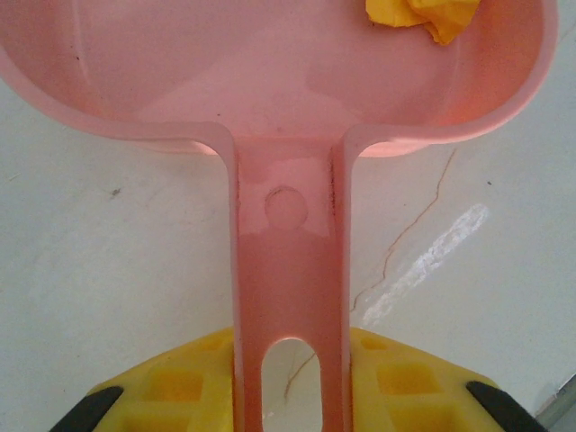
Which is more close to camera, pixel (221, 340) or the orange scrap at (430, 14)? Pixel (221, 340)
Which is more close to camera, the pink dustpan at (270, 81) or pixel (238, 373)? Pixel (238, 373)
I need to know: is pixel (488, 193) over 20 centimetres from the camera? No
